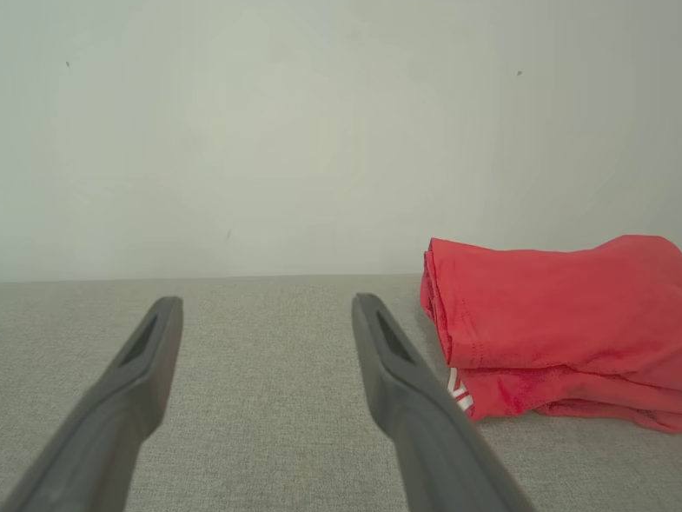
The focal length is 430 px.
> Out of the point at column 23, row 375 and the point at column 473, row 207, which one is the farther away?
The point at column 473, row 207, by depth.
> what's the real distance the point at column 603, row 222 to the point at column 473, row 207
That's roughly 18.8 cm.
> How far from the point at column 680, row 474 is the point at column 418, row 490?
About 26.8 cm, straight-line.
